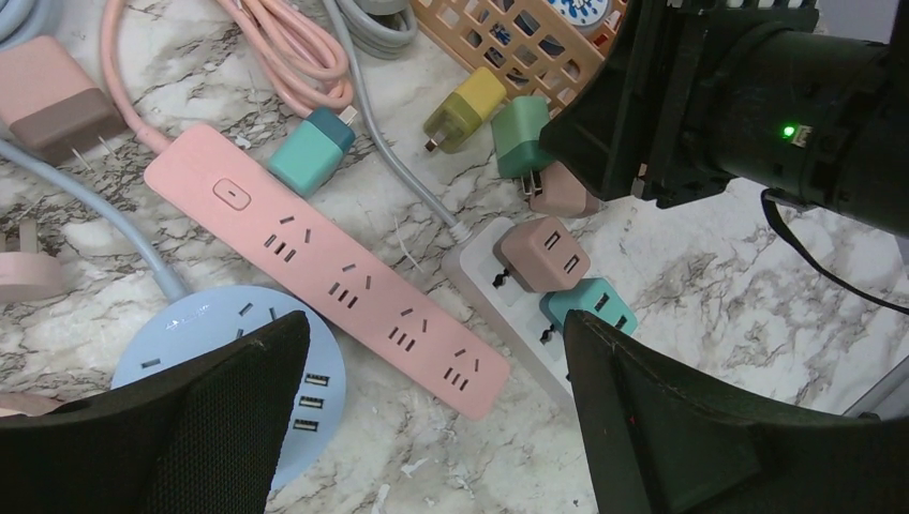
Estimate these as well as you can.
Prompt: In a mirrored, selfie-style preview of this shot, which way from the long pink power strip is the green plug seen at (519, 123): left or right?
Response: Left

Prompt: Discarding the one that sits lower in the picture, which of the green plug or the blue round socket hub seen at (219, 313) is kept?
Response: The green plug

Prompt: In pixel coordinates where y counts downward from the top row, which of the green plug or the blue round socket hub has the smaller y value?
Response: The green plug

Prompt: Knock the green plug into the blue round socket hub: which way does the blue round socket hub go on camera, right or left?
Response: Left

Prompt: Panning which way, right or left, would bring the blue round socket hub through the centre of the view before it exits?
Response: Left

